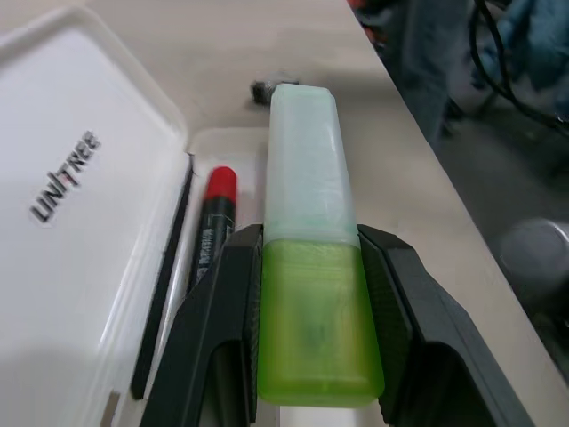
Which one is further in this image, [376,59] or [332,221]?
[376,59]

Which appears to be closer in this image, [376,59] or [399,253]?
[399,253]

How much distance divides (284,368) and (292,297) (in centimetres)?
1.5

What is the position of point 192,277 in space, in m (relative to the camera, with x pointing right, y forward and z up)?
(-0.042, 0.160, -0.029)

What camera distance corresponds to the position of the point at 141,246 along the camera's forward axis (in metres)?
0.175

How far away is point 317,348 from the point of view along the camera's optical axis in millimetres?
73

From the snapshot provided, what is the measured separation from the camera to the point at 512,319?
170 mm

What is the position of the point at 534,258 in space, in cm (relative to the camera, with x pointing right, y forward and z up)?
(26.9, 37.1, -4.7)

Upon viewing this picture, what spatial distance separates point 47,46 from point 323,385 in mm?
187

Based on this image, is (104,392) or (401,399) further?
(104,392)

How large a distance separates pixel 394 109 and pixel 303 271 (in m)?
0.267

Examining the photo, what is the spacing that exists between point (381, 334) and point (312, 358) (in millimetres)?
15

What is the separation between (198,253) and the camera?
0.167 meters

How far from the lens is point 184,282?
0.565 feet

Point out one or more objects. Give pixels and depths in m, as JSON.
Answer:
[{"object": "green marker", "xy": [313, 294], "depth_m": 0.079}]

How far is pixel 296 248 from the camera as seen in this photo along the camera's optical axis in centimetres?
8.7

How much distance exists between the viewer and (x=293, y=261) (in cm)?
8.5

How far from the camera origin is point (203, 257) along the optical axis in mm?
165
